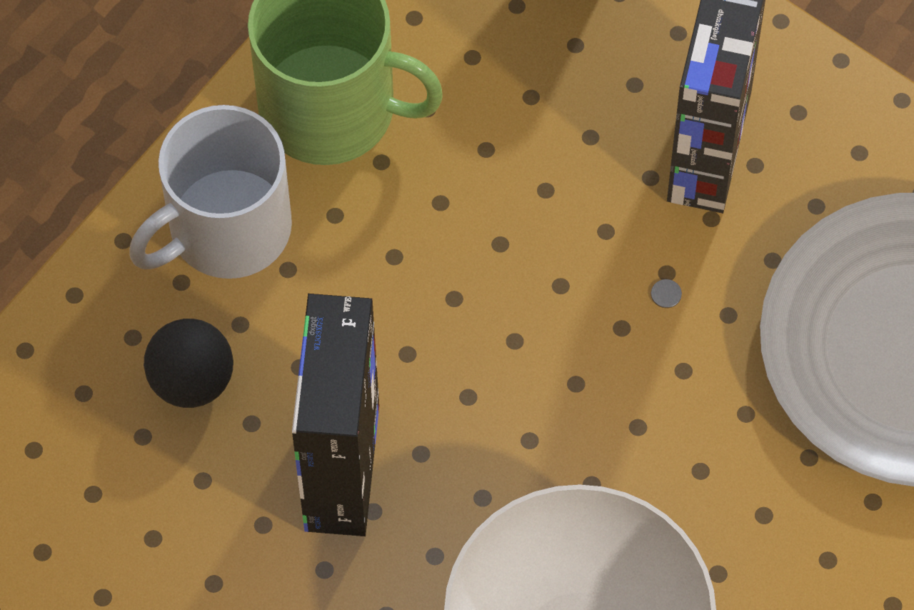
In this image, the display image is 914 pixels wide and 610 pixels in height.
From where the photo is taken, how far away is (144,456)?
2.23m

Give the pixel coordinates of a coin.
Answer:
(666, 293)

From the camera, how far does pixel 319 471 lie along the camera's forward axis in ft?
6.92

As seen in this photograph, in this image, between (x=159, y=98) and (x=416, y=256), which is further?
(x=159, y=98)

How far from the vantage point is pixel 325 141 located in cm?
228.3

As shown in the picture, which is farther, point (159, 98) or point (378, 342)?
point (159, 98)

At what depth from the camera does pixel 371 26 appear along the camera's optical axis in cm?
229.3

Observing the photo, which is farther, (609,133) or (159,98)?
(159,98)

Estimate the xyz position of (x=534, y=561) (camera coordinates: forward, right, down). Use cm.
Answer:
(218.3, 4.8, 16.0)

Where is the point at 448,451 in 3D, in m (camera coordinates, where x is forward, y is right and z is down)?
(2.230, -0.005, 0.093)

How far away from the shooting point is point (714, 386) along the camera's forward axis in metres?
2.25

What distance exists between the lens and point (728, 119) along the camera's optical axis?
217.8cm

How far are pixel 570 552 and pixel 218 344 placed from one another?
0.26 meters

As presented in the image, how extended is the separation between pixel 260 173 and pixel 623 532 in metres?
0.35

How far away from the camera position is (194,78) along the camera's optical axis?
3.15m

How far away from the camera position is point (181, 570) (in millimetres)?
2198

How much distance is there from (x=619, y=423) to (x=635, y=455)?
0.02m

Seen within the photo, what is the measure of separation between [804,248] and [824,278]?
24 millimetres
